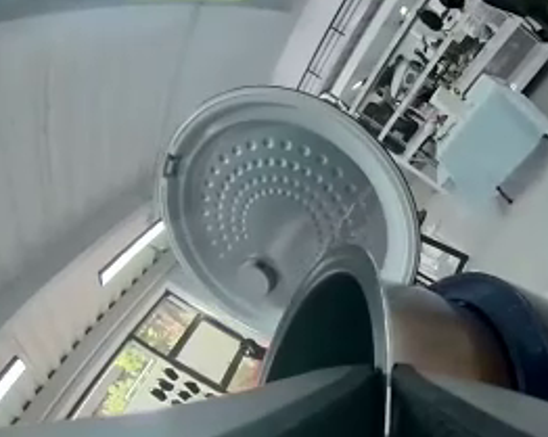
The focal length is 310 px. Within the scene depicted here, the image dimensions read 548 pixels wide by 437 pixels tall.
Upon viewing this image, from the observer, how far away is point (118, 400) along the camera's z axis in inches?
155.49

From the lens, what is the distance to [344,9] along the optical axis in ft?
11.54

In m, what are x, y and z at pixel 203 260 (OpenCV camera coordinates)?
(-0.080, 0.047, 0.374)

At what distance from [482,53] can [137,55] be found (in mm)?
3010

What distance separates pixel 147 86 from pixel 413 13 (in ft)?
7.98

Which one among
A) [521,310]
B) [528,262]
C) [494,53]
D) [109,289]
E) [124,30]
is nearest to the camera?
[521,310]

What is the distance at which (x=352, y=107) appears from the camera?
330.0 cm

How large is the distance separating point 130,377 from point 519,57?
19.879ft

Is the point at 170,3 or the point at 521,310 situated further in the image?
the point at 170,3

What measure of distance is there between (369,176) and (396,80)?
10.633ft

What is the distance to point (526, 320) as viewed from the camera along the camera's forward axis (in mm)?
116

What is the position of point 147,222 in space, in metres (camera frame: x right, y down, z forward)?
(-1.481, 0.048, 3.828)

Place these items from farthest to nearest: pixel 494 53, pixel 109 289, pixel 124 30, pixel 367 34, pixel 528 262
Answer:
1. pixel 109 289
2. pixel 367 34
3. pixel 494 53
4. pixel 124 30
5. pixel 528 262

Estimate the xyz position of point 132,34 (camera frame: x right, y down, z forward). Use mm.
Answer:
(-1054, -1239, 2092)

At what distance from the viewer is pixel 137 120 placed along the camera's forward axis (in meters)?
2.83

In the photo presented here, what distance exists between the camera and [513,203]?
5.545 ft

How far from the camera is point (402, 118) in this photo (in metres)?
3.24

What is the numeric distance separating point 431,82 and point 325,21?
5.867 ft

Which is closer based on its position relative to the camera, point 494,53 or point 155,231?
point 494,53

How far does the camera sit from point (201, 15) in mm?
2496

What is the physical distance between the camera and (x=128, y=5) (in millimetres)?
1820

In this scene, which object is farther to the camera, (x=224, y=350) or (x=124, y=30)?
(x=224, y=350)

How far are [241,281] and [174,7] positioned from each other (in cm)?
257.1
